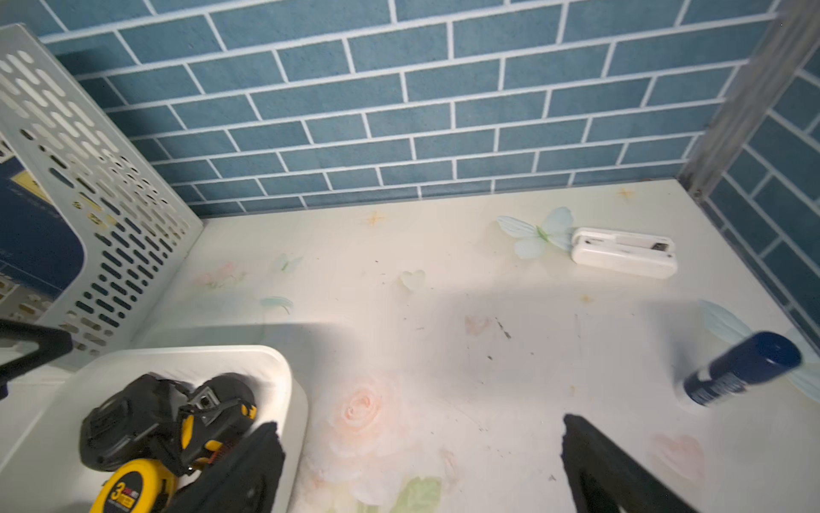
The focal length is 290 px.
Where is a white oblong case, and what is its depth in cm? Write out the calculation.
Location: (623, 253)
Opposite edges: (621, 272), (627, 232)
Apparent size = √((627 − 621)² + (272 − 232)²) = 40 px
True size ≈ 4.6 cm
Depth = focal length × true size ÷ apparent size = 290 × 4.6 ÷ 40 = 33.4 cm
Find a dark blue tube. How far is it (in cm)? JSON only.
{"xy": [741, 373], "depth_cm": 21.0}
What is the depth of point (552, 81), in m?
0.36
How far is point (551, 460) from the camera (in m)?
0.25
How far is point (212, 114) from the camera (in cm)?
42.7
